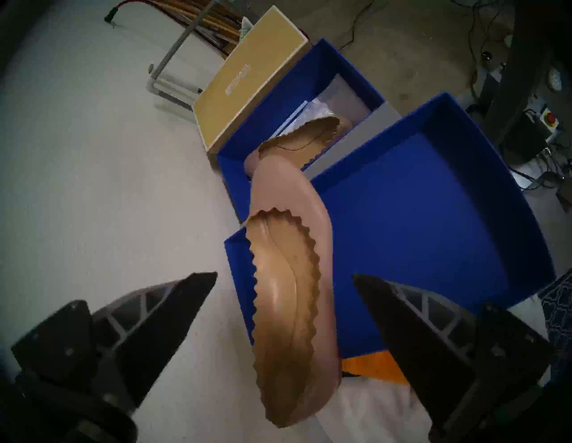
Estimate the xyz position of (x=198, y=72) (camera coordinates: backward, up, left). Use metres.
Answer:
(-0.761, 0.566, 0.330)

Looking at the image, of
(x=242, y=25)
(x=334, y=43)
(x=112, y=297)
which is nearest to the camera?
(x=112, y=297)

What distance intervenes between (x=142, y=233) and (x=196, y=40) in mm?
1241

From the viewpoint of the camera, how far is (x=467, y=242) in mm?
167

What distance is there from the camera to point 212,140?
43.4 cm

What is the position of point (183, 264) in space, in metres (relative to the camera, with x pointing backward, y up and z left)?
(-0.325, -0.068, 0.156)

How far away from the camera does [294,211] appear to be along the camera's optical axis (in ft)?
0.681

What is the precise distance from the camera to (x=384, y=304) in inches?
3.34

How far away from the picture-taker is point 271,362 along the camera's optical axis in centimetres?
18.6

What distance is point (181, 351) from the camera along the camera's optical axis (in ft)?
0.818

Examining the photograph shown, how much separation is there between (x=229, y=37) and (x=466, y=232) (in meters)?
1.828

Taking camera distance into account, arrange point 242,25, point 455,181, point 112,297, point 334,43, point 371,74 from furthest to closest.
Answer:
point 334,43, point 371,74, point 242,25, point 112,297, point 455,181

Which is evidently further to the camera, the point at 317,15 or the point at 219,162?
the point at 317,15

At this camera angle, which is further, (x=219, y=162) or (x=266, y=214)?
(x=219, y=162)

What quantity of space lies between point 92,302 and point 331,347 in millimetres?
251

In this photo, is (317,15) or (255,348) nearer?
(255,348)

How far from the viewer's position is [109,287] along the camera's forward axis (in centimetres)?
22.6

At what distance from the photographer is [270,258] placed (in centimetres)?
22.9

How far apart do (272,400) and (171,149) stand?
0.482 metres

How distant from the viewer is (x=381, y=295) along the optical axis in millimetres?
87

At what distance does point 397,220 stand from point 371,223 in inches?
1.00

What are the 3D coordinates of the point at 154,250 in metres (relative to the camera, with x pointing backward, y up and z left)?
(-0.300, -0.044, 0.188)

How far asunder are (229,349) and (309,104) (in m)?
0.441
